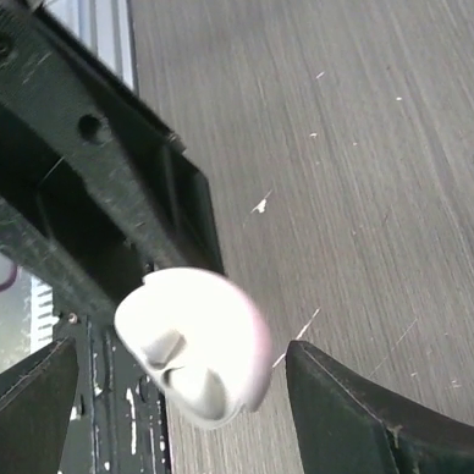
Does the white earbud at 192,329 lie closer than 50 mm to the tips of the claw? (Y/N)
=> Y
